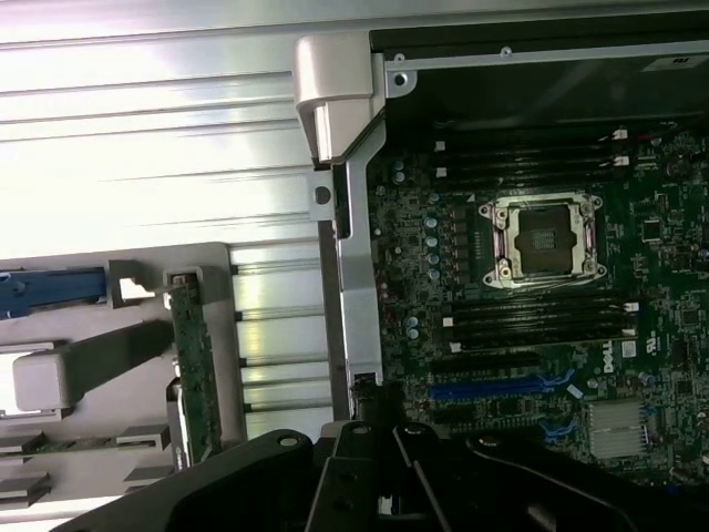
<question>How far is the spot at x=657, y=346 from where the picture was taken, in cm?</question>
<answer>It's roughly 35.9 centimetres from the lens.</answer>
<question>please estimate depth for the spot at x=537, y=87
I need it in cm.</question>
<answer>Close to 24.9 centimetres.</answer>
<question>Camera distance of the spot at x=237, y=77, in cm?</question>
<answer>I'd estimate 36.3 centimetres.</answer>
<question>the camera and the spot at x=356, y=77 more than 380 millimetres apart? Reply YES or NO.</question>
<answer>NO</answer>
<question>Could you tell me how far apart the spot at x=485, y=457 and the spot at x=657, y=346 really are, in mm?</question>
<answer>The distance is about 343 millimetres.</answer>
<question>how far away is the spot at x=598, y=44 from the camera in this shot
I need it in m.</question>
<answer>Close to 0.205 metres.</answer>
